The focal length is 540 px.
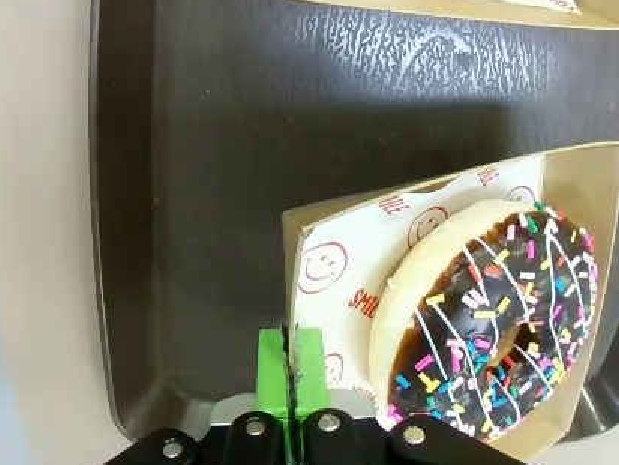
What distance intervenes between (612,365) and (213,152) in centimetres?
25.2

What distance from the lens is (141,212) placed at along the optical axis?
8.63 inches

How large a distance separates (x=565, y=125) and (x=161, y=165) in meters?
0.18

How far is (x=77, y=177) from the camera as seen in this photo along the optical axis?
0.717 ft

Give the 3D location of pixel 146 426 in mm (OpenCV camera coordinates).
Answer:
(-80, 97, 250)

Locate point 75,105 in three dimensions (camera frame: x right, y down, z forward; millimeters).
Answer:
(-97, -51, 206)

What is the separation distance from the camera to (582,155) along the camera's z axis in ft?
0.61

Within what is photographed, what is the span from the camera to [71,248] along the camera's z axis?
0.760 ft

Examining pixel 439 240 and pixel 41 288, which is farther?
pixel 41 288

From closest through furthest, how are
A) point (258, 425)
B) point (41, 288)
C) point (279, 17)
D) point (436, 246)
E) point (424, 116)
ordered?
point (258, 425), point (436, 246), point (279, 17), point (424, 116), point (41, 288)

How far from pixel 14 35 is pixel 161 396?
18.3 cm

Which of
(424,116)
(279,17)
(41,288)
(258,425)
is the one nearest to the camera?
(258,425)

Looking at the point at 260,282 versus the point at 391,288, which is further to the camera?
the point at 260,282

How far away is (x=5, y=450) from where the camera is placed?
1382 mm

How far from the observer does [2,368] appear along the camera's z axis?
125.6 centimetres

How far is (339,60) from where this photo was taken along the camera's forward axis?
8.10 inches

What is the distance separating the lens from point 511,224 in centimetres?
16.6

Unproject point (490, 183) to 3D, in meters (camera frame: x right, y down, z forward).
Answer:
(0.063, -0.016, 0.182)

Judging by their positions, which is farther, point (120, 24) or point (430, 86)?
point (430, 86)

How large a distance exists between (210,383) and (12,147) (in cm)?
14.7

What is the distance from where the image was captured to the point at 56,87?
0.20 metres

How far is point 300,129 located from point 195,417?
154 mm

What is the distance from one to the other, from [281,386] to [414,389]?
6.5 centimetres
